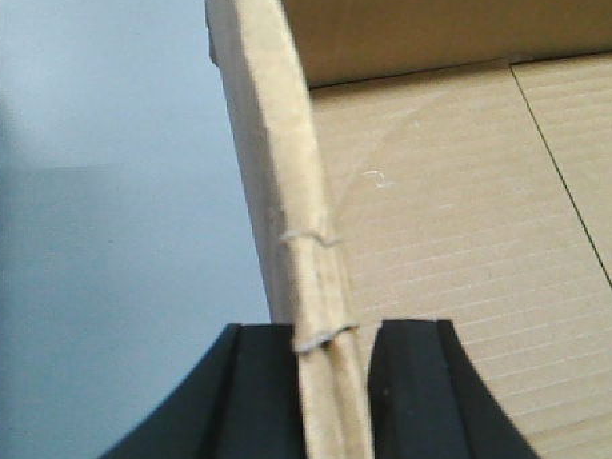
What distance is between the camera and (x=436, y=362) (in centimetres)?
9.5

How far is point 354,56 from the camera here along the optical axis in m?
0.33

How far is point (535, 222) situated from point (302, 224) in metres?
0.24

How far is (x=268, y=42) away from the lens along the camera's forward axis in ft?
0.38

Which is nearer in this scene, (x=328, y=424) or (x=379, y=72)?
(x=328, y=424)

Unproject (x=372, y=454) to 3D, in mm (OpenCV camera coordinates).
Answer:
(8, 28, 86)

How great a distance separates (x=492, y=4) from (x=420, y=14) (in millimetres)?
33

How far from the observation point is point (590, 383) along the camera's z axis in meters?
0.28

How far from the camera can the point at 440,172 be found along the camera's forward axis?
1.056 feet

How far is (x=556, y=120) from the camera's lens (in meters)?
0.34

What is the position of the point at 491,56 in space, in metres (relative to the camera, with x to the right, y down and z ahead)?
(0.101, -0.094, 0.350)

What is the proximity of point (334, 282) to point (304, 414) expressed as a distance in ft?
0.07

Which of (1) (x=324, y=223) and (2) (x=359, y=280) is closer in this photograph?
(1) (x=324, y=223)

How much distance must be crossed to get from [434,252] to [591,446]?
0.10 meters

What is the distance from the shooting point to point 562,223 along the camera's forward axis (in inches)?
12.48

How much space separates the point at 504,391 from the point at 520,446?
0.729 ft

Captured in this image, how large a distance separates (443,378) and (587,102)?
30.5 centimetres

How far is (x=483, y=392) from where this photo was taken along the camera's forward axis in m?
0.09

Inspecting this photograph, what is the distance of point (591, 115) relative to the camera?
13.67 inches

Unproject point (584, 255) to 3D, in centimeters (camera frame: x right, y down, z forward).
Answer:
(13.2, 1.2, 31.1)

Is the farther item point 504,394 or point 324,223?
point 504,394
